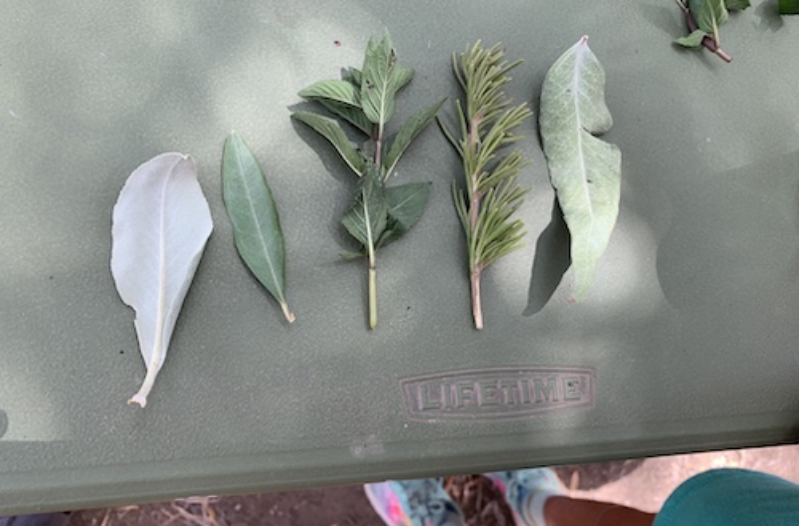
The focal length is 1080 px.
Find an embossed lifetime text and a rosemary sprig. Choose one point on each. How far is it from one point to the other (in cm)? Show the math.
Embossed lifetime text: at (496, 392), depth ~ 56.1 cm
Rosemary sprig: at (486, 160), depth ~ 56.0 cm
Gap across the image ~ 12.1 cm
Depth gap = 56.1 - 56.0 = 0.1 cm
Straight-line distance = sqrt(gap across the image**2 + depth gap**2) = sqrt(12.1**2 + 0.1**2) = 12.1 cm
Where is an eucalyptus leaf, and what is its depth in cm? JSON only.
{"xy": [580, 155], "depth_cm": 56.4}
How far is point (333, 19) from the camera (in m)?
0.57
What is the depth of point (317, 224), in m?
0.56
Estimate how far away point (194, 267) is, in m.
0.54
